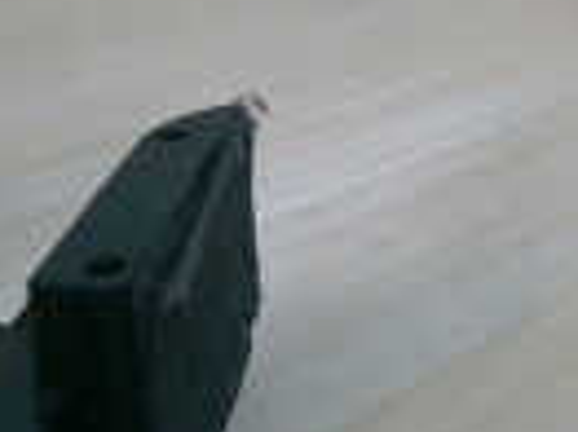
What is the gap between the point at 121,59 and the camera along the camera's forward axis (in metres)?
0.144

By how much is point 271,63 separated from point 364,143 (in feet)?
0.063

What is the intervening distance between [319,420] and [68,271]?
62mm

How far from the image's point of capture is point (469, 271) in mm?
142

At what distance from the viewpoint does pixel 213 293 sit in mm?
84

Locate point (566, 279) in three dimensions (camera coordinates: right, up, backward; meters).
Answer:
(0.043, -0.010, -0.146)

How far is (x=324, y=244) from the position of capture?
0.138 meters

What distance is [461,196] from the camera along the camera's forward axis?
149 mm

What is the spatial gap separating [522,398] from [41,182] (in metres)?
0.071

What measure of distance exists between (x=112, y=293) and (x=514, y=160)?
10.1 cm

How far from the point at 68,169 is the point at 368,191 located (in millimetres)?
42

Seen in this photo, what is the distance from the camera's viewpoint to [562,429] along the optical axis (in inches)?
5.26

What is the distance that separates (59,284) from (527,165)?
4.08 inches

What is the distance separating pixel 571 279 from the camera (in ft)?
0.482

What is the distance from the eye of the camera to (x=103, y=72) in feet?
0.465

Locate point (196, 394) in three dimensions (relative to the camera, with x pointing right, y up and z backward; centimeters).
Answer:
(-0.7, -1.4, -8.0)

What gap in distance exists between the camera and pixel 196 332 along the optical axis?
80 millimetres

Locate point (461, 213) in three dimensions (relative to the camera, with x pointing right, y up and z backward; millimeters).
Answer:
(27, 0, -147)
